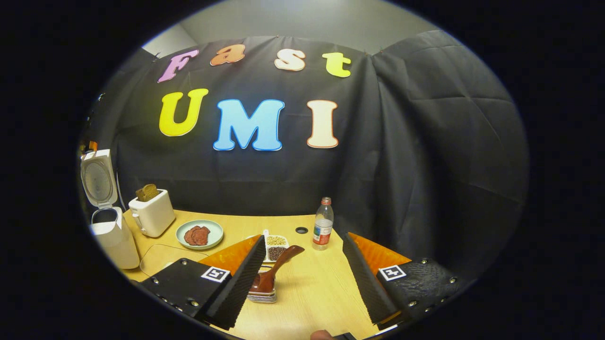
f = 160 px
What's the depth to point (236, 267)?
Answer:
2.9in, roughly.
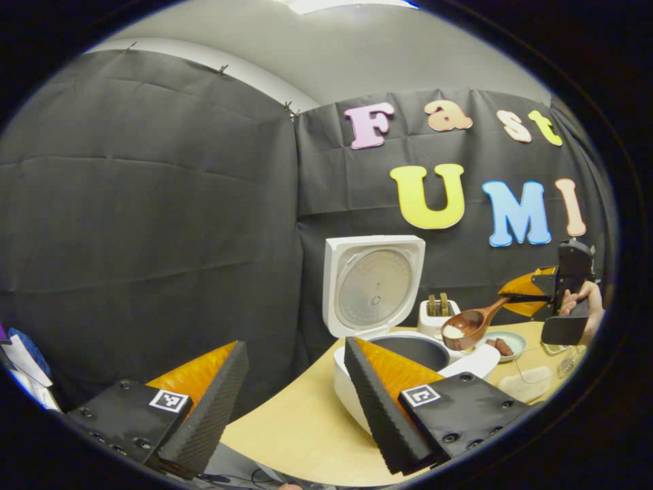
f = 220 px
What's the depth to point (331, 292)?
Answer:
17.1in, roughly.
